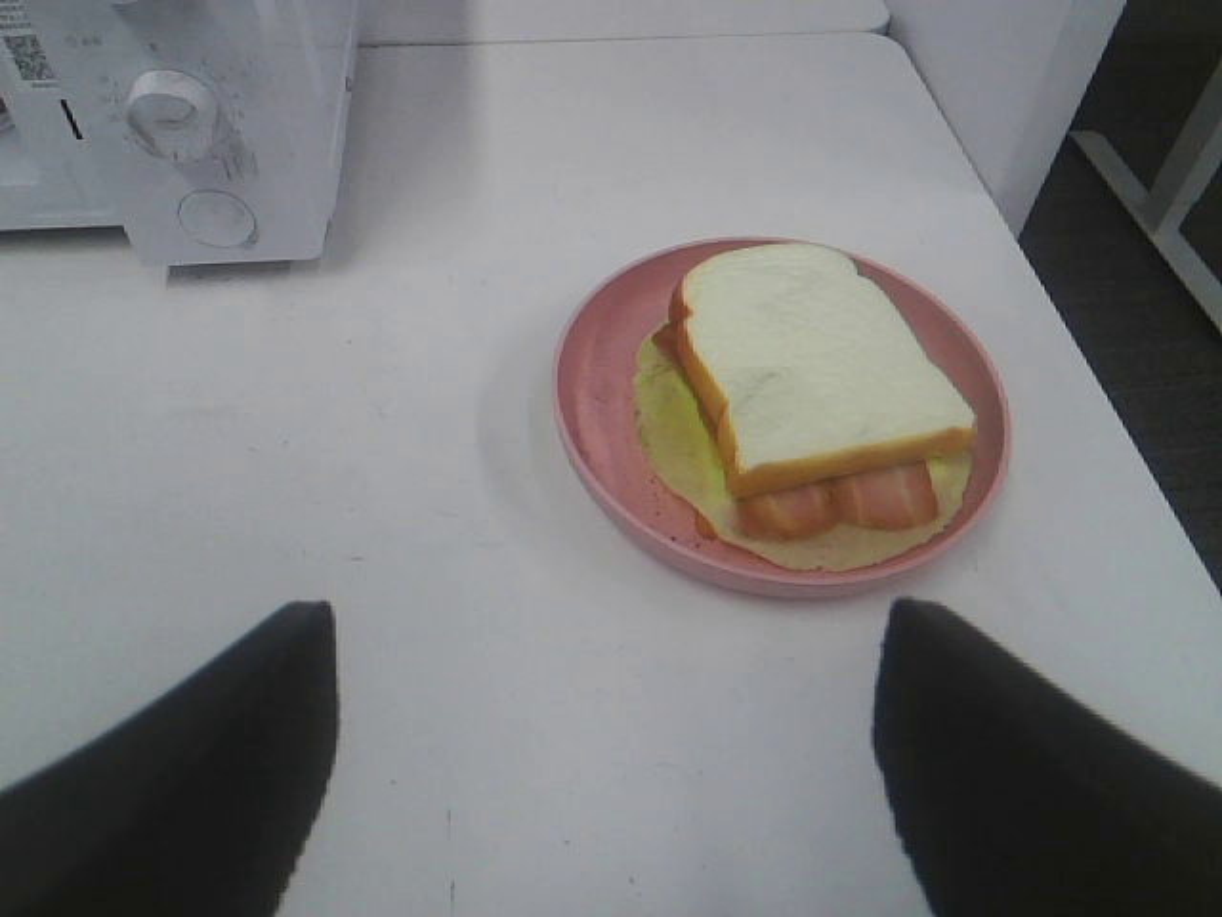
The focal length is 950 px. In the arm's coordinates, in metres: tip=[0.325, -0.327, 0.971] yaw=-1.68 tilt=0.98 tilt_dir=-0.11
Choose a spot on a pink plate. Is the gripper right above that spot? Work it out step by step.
Pink plate: at (589, 411)
Going straight down, the gripper lands: below the image
Error right in the image ≈ -0.002 m
Error up in the image ≈ 0.222 m
Image right, in the arm's axes = (cos(yaw), sin(yaw)) = (cos(-1.68), sin(-1.68)) = (-0.109, -0.994)
Image up, in the arm's axes = (-sin(yaw), cos(yaw)) = (0.994, -0.109)
Move = error right × image right + error up × image up = -0.002 × (-0.109, -0.994) + 0.222 × (0.994, -0.109) = (0.221, -0.022) m
New position = tip + move = (0.325, -0.327) + (0.221, -0.022) = (0.546, -0.349) m
Length of the move = √(0.221² + (-0.022)²) = 0.222 m
Lined up (within 0.02 m)? 0.222 ≥ 0.02, so no
